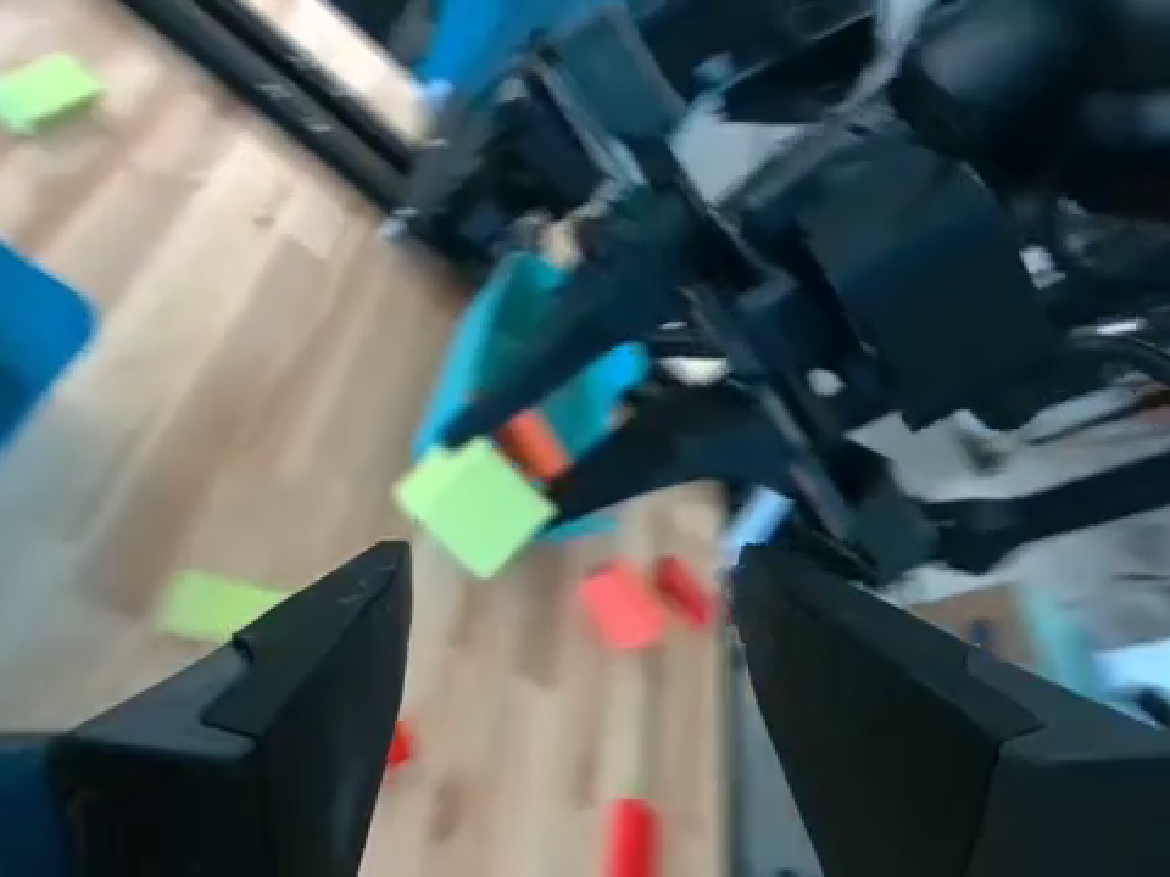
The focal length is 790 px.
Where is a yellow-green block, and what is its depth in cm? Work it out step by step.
Pixel: (466, 495)
Edge pixels: (436, 540), (510, 466)
Size in pixels = √((510 − 436)² + (540 − 466)²) = 105 px
Actual size ≈ 2.3 cm
Distance = focal length × actual size / size in pixels = 790 × 2.3 / 105 = 17.3 cm
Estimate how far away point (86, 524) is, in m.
0.380
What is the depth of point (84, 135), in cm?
47.0
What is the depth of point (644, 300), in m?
0.238
